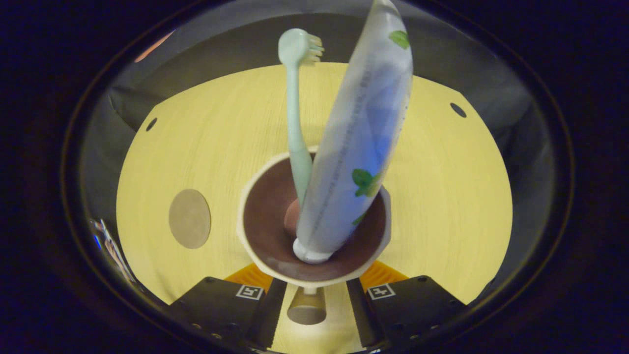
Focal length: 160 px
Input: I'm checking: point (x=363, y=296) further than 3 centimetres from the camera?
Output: Yes.
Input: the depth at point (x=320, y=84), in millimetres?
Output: Estimated at 227 millimetres.
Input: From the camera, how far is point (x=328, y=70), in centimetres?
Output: That's 24 centimetres.
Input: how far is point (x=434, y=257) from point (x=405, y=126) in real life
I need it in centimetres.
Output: About 22 centimetres.
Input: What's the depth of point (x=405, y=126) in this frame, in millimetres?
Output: Roughly 201 millimetres from the viewpoint.
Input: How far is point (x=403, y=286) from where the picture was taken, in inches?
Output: That's 2 inches.
